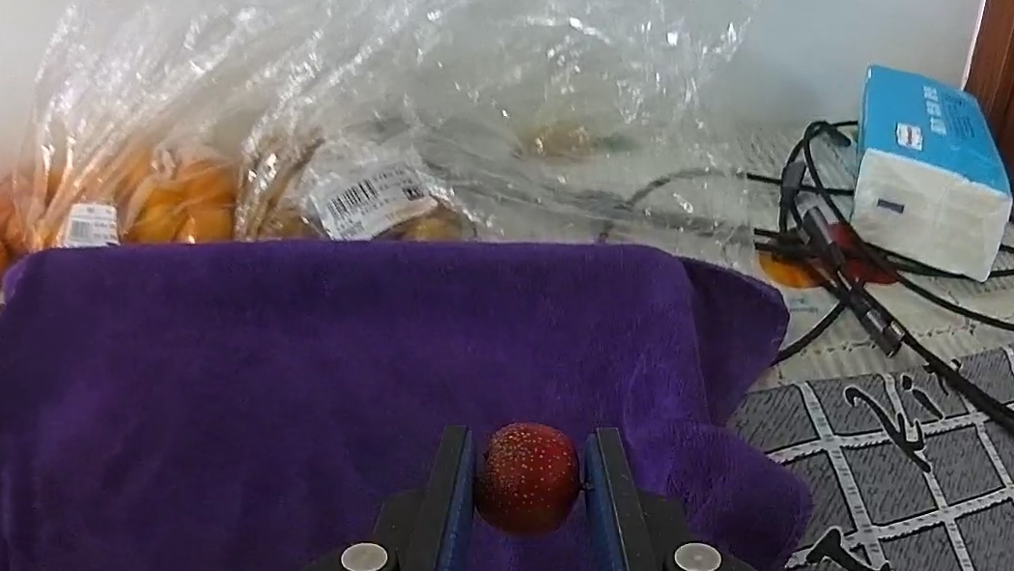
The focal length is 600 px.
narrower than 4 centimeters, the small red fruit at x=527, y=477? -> yes
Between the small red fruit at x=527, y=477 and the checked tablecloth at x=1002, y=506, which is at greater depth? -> the checked tablecloth
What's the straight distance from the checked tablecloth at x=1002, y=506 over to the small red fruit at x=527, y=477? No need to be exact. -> 8 inches
